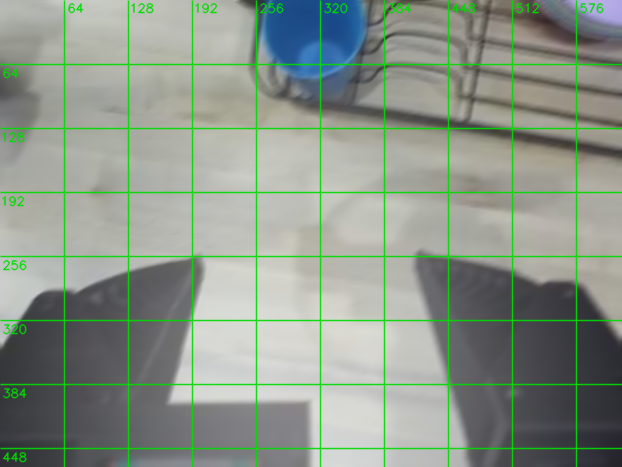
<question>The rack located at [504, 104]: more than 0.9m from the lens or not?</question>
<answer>Nope</answer>
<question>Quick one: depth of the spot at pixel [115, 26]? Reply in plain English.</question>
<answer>About 0.477m from the camera.</answer>
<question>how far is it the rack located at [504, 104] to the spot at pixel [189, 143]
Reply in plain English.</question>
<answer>Estimated: 0.310m.</answer>
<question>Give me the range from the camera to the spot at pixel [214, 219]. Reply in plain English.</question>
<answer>Maybe 0.478m.</answer>
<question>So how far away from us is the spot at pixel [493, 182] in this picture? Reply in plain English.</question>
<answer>Roughly 0.462m.</answer>
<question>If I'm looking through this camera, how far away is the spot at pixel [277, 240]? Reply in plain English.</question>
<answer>It's 0.476m away.</answer>
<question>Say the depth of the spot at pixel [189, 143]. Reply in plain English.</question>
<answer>0.477m, roughly.</answer>
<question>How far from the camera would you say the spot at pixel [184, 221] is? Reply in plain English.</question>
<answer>It's roughly 0.480m from the lens.</answer>
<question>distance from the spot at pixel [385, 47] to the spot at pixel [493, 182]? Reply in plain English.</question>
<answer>It's about 0.168m.</answer>
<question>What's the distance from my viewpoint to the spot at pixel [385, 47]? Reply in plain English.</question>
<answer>It's roughly 0.462m from the lens.</answer>
